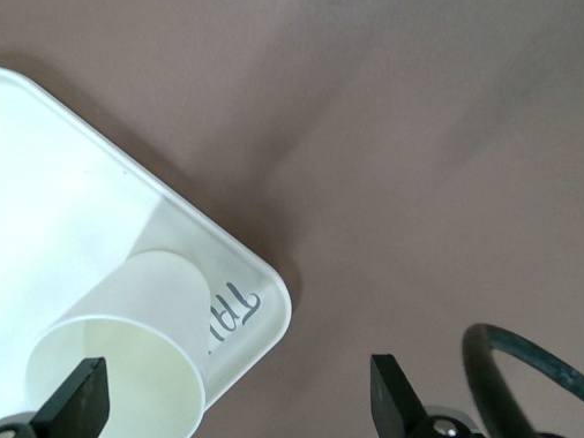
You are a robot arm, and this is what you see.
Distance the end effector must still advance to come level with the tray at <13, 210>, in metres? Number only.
0.09

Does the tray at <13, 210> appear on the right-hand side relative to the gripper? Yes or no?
no

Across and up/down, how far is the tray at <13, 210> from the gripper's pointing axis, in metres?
0.13 to the left / 0.04 up

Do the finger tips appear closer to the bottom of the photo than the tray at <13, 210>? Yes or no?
yes

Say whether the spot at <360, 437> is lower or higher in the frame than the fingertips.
lower

